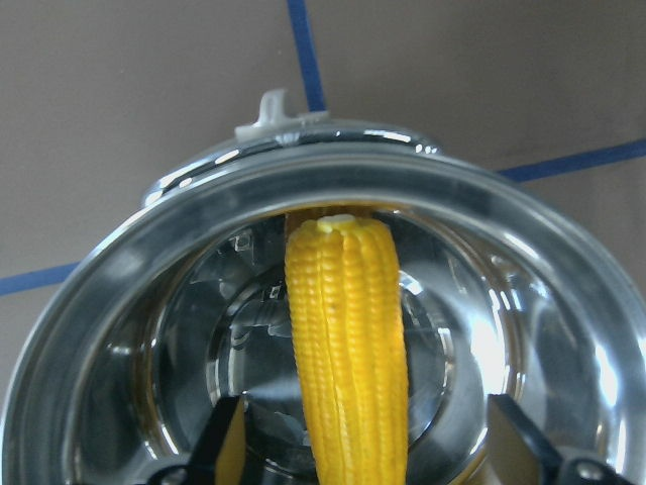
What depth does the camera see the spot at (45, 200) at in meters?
Approx. 0.270 metres.
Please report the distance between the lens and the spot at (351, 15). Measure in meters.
Approx. 0.262 metres.
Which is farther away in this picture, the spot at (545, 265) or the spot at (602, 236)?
The spot at (602, 236).
